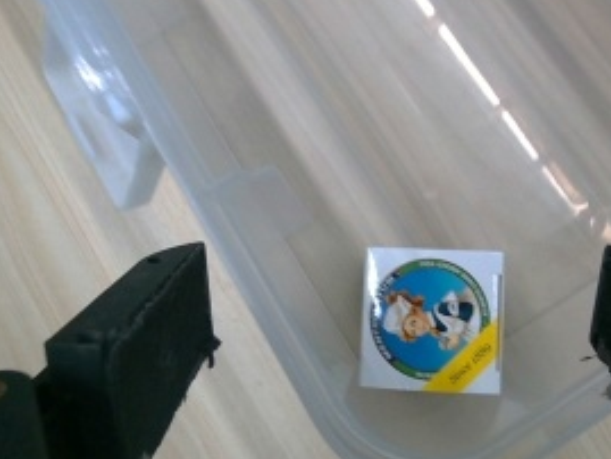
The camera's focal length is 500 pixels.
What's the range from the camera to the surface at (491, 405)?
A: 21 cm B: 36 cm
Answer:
A: 21 cm
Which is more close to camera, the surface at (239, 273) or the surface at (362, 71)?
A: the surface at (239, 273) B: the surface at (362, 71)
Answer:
A: the surface at (239, 273)
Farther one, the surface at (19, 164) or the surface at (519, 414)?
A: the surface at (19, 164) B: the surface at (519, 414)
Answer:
A: the surface at (19, 164)
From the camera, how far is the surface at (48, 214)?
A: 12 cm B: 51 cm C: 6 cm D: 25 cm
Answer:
D: 25 cm
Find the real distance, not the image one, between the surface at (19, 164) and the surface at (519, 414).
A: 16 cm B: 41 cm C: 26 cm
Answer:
C: 26 cm
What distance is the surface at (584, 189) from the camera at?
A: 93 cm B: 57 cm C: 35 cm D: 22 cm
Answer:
D: 22 cm
